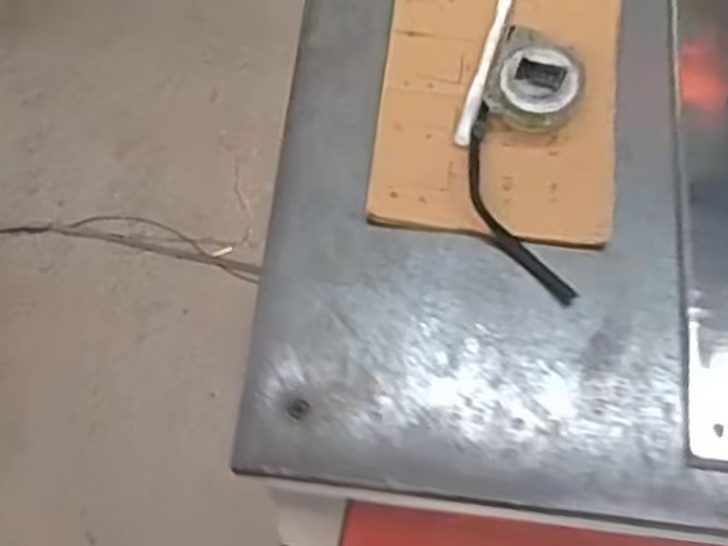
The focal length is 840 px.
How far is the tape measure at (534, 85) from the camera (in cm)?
60.6
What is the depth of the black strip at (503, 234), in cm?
58.7
